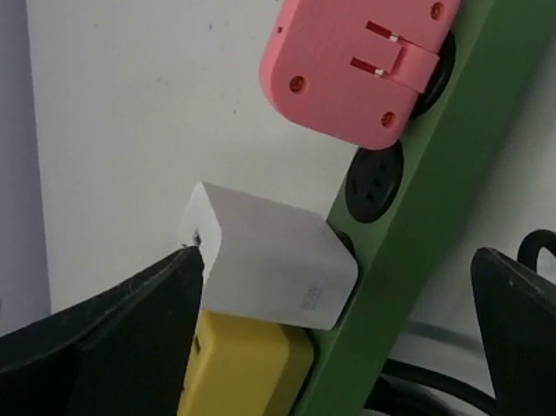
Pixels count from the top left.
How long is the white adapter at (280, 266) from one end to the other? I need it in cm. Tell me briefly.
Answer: Probably 6.9 centimetres.
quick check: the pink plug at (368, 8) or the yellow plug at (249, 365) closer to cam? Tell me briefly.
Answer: It's the pink plug.
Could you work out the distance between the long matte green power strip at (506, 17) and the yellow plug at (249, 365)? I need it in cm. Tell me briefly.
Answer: 15.3 centimetres or so.
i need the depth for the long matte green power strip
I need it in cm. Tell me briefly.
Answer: About 18.5 centimetres.
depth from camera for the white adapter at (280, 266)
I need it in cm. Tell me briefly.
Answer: Roughly 18.9 centimetres.
